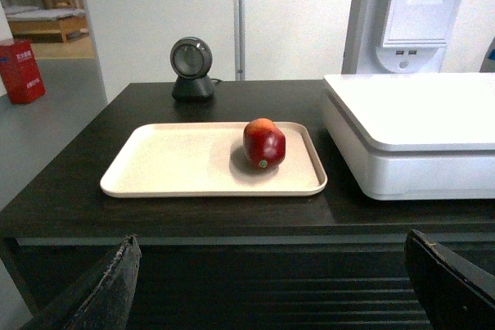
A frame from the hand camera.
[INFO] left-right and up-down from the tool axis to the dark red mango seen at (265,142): 3 cm to the right and 12 cm down
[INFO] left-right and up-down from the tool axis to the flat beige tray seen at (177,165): 10 cm to the left and 17 cm down
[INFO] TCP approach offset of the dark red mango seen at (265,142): 33 cm
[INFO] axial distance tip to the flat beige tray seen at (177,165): 36 cm
